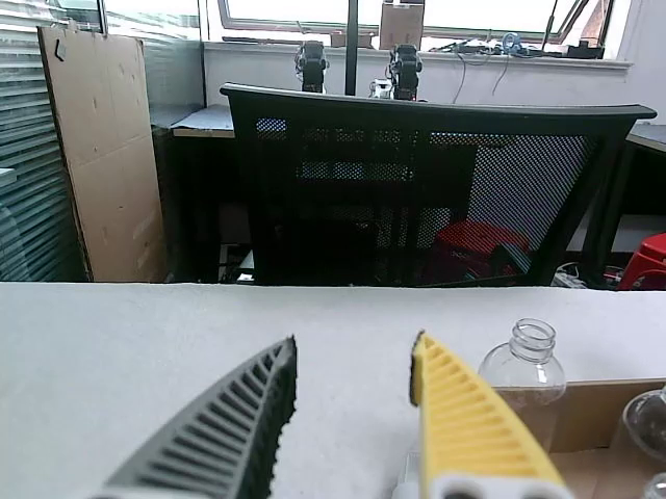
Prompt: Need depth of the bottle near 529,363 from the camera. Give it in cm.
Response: 21.7cm from the camera.

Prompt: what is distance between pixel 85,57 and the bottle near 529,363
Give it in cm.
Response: Close to 106.6cm.

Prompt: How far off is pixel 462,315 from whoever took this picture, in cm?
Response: Pixel 462,315 sits about 44.5cm away.

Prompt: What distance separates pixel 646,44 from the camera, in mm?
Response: 1941mm or so.

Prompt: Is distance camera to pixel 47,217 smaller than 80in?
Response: Yep

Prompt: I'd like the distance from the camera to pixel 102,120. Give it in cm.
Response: 104.3cm or so.

